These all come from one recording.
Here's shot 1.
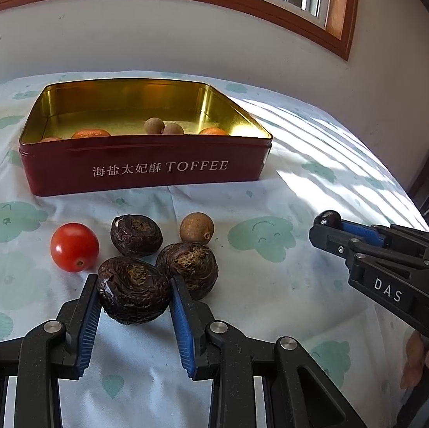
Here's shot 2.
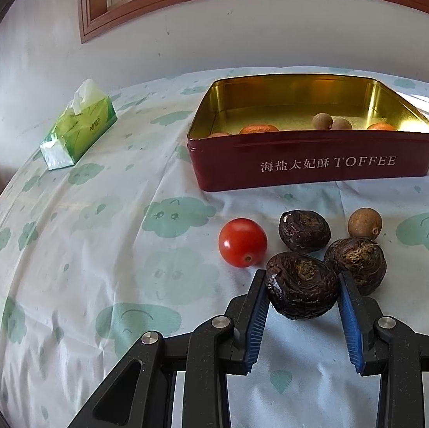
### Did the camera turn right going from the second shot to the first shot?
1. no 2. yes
2.

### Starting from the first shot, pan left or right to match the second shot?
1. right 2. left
2.

